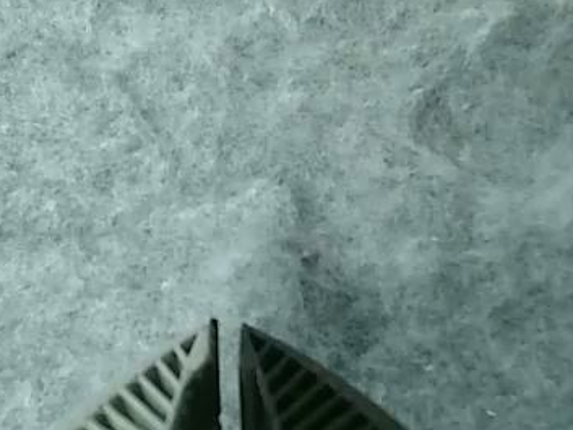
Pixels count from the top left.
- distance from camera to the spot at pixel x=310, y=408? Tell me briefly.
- Around 11.2 cm.
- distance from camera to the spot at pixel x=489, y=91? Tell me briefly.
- Around 17.1 cm.
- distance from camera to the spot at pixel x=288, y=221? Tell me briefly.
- Around 17.6 cm.
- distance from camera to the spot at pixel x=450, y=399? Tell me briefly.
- Around 16.2 cm.
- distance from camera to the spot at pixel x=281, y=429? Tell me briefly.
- Around 10.8 cm.
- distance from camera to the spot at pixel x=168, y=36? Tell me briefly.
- Around 18.7 cm.
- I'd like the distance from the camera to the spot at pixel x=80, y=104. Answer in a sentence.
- That's 19.1 cm.
